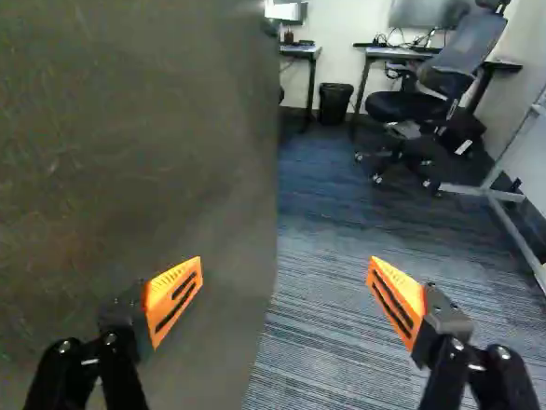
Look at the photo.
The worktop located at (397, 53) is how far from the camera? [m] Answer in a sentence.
That's 1.79 m.
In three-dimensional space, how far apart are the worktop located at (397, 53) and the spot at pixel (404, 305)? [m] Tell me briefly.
approx 2.30 m
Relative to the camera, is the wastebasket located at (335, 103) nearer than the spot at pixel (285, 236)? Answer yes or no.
No
